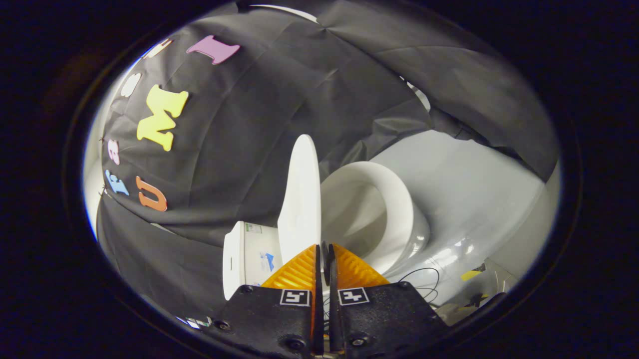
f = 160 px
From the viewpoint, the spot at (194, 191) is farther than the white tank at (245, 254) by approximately 390 millimeters.
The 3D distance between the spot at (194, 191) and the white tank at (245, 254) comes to 752 millimeters.
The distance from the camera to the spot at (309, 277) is 88 millimeters.
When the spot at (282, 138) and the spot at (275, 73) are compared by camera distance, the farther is the spot at (282, 138).
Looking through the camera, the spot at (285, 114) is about 750 millimeters away.
